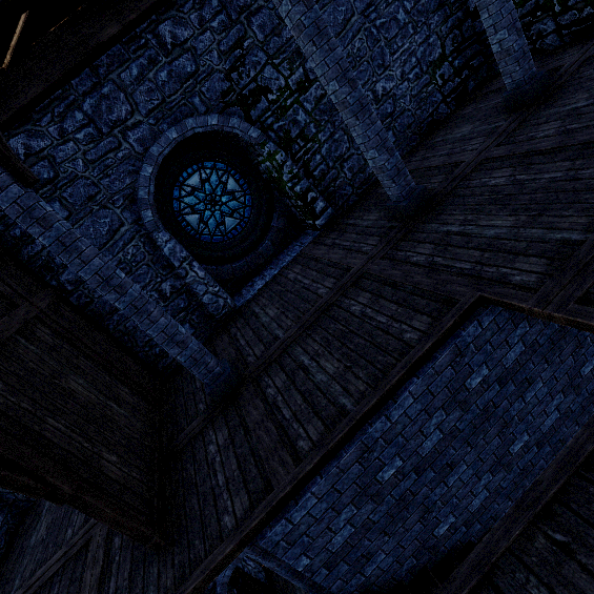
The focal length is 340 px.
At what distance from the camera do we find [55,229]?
165 inches

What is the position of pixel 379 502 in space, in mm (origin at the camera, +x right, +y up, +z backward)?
(946, -2391, -4023)

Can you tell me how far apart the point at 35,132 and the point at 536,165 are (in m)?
8.52

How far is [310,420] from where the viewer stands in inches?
164

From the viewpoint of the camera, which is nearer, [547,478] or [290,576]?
[547,478]

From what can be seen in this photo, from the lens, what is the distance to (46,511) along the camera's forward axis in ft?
22.1

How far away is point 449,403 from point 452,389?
0.57ft

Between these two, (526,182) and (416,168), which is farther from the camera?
(416,168)

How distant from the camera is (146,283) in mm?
7332

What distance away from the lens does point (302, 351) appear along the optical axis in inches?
209

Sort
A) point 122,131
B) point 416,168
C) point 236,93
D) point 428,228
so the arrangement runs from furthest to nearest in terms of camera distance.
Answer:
point 416,168 > point 236,93 > point 122,131 > point 428,228

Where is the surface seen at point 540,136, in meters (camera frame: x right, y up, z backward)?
(3.95, 2.62, -5.61)

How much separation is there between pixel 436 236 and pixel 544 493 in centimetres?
381

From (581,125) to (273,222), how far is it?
6220mm

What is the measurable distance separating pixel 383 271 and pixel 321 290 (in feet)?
4.28

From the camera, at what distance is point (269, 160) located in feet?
24.9

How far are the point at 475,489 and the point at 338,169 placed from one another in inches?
275

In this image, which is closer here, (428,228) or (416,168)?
(428,228)

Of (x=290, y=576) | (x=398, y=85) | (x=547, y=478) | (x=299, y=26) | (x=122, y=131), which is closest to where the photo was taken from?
(x=547, y=478)

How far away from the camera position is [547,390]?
4.72 m

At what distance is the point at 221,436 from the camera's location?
500 centimetres

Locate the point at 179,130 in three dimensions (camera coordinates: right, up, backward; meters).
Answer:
(-2.45, 3.43, -6.78)

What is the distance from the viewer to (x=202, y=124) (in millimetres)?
6915
